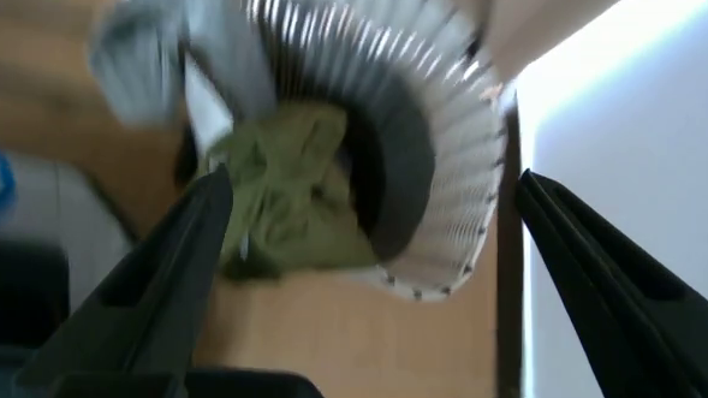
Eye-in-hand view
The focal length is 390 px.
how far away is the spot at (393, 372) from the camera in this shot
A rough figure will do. 79 cm.
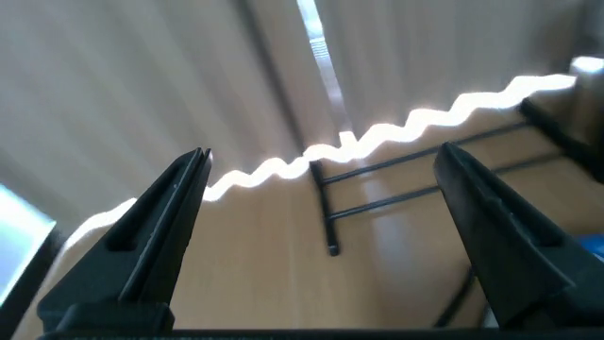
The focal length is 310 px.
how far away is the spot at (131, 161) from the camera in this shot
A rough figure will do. 125 cm.
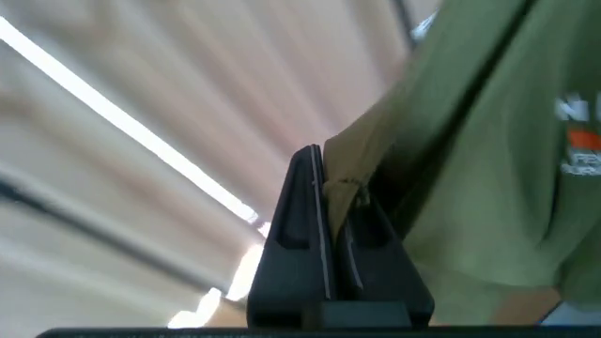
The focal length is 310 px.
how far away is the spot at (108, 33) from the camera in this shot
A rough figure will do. 65 cm.
